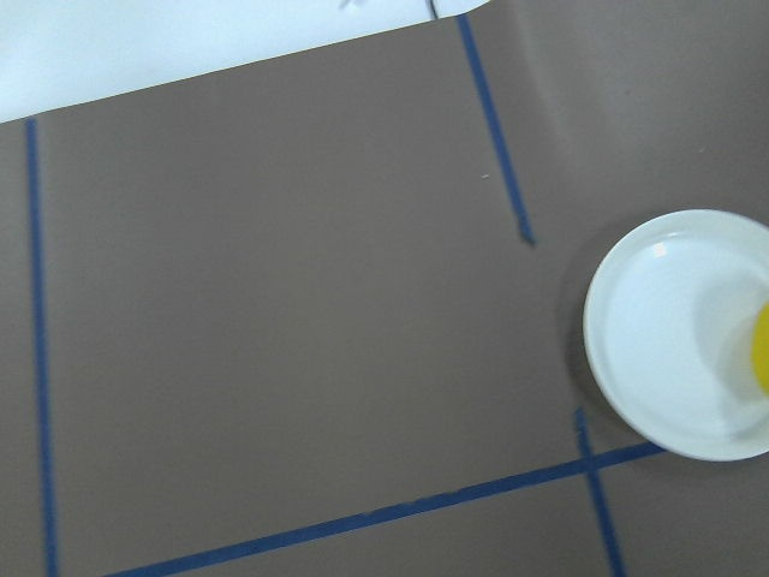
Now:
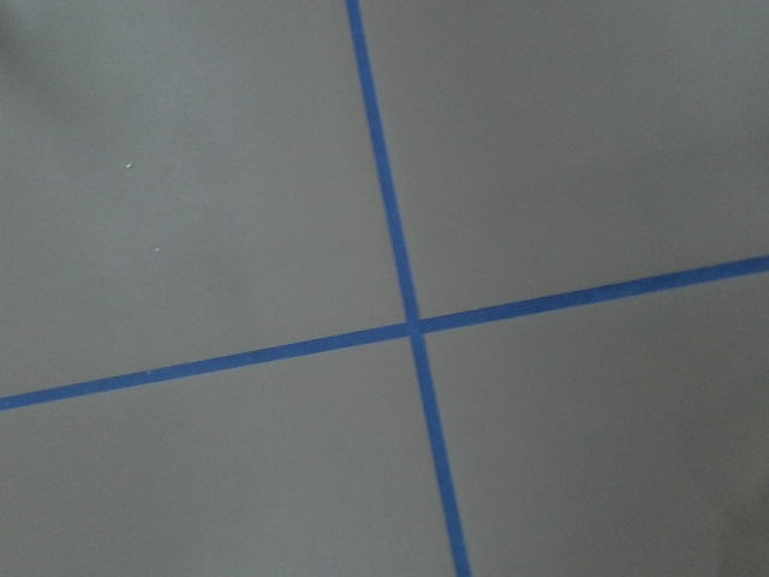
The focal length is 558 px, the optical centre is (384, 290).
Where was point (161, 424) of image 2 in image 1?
out of view
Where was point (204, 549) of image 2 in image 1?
out of view
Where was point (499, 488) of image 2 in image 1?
out of view
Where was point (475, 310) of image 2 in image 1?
out of view
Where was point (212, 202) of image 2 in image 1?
out of view
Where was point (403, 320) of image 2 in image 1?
out of view
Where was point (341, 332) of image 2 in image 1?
out of view
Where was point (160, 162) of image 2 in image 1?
out of view
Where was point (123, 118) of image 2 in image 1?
out of view
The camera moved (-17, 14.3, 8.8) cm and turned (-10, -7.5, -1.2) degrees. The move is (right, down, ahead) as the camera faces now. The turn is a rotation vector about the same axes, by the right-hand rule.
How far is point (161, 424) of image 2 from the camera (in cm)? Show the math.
In image 1: out of view, so can't triangulate
Depth ≈ 41.5 cm
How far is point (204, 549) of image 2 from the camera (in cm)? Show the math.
In image 1: out of view, so can't triangulate
Depth ≈ 40.2 cm
